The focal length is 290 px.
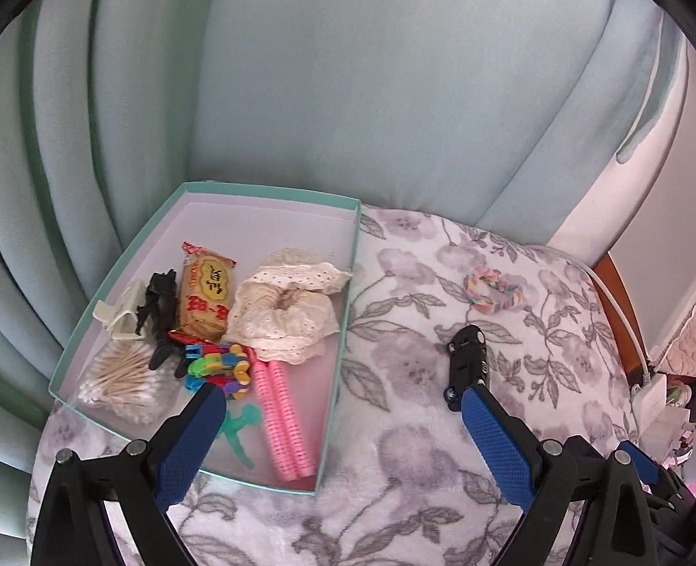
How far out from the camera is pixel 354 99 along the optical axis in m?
0.254

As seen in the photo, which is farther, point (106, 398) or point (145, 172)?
point (145, 172)

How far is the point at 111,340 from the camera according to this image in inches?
7.15

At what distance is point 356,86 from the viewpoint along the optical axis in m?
0.241

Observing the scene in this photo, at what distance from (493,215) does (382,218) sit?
154mm

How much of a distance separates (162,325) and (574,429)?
1.332 ft

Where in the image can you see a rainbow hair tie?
(493,289)

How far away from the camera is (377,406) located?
0.729ft

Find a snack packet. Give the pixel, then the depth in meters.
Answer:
(206, 296), 0.217 meters

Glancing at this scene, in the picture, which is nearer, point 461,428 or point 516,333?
point 461,428

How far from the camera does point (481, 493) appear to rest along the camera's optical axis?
17.5cm

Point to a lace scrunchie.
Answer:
[291,310]

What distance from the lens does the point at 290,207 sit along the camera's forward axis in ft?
1.141

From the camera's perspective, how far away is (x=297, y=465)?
0.516ft

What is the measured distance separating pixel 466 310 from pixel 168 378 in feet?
0.941

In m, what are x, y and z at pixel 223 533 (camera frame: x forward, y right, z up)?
(0.129, -0.083, -0.168)

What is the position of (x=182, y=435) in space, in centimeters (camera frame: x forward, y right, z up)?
(6.6, -4.8, -4.3)

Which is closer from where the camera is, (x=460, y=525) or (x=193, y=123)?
(x=460, y=525)

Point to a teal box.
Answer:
[349,263]

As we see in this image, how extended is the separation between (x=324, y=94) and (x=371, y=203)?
15.6cm

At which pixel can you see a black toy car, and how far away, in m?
(467,362), 0.227 m

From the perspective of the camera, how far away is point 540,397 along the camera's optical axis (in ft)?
0.784
